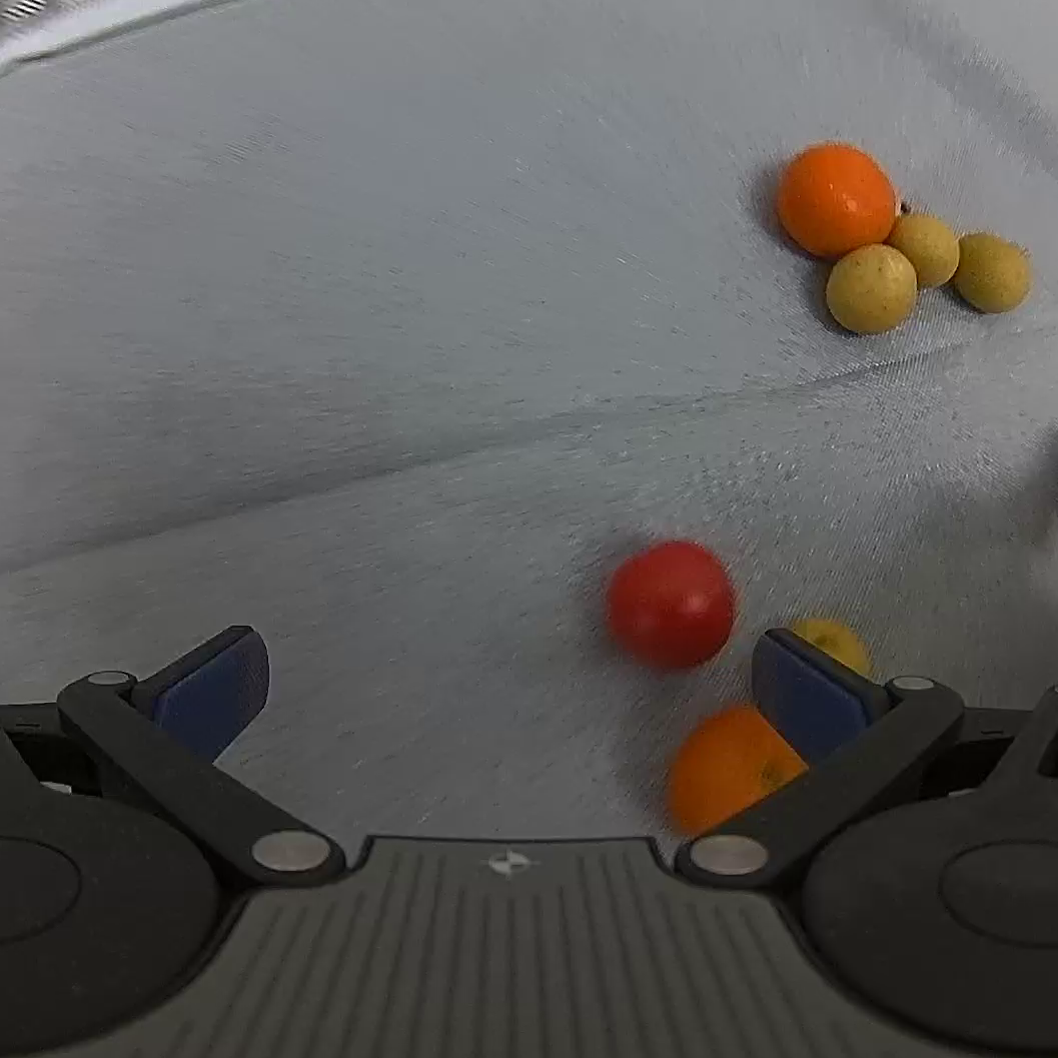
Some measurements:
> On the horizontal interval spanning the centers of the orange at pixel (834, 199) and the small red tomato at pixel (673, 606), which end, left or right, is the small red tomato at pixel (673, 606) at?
left
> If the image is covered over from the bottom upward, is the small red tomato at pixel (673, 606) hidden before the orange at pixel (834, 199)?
yes
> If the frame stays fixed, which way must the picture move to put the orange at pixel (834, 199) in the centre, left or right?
left
